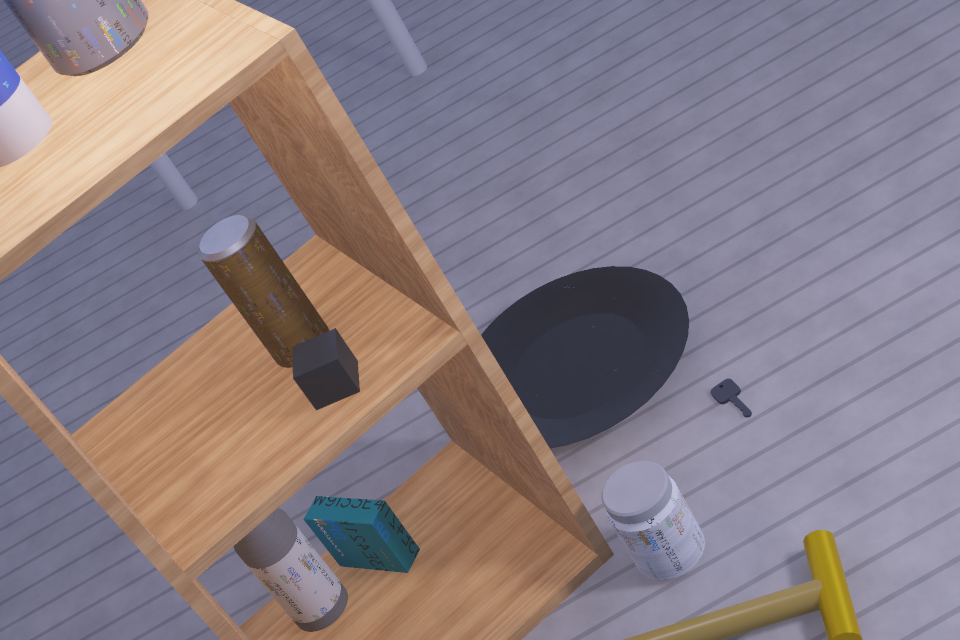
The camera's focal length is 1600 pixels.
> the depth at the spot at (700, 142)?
Roughly 1.87 meters
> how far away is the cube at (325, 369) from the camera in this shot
Roughly 1.27 meters
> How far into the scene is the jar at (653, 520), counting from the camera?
Roughly 1.37 meters
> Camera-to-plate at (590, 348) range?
Roughly 1.68 meters
